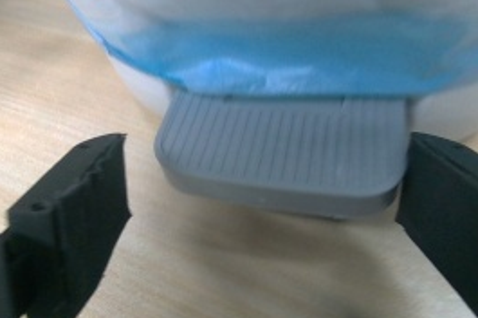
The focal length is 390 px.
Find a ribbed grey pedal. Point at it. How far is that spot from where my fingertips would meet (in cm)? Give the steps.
Where the fingertips would meet: pixel (257, 149), depth ≈ 11.2 cm
Ribbed grey pedal: pixel (289, 156), depth ≈ 9.1 cm
Ahead = object depth - fingertip depth = 9.1 - 11.2 = -2.1 cm
Right of the fingertips ≈ 0.6 cm
Down from the fingertips ≈ 0.0 cm
Straight-line distance = √(ahead² + right² + down²) = √((-2.1)² + 0.6² + 0.0²) = 2.2 cm
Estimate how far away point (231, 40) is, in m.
0.103
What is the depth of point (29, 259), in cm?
6.2
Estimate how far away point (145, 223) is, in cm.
13.1
